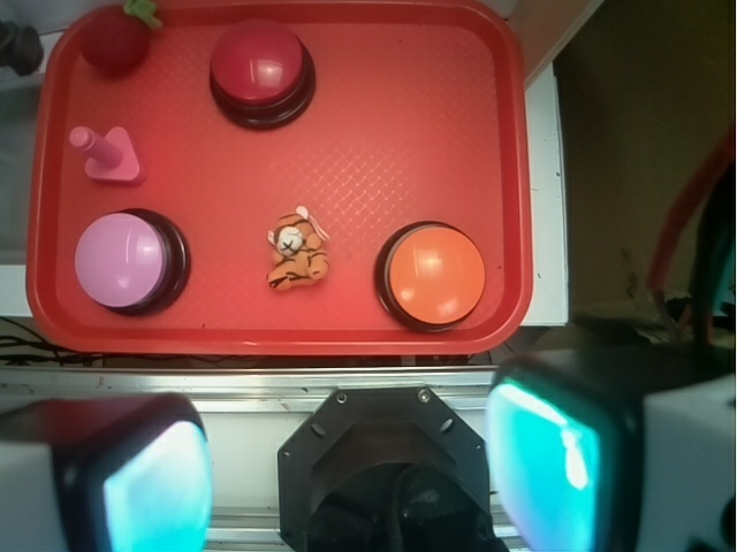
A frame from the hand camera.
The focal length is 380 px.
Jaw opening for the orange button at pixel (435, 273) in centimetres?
7.1 centimeters

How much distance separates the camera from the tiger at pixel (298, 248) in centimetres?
28.3 centimeters

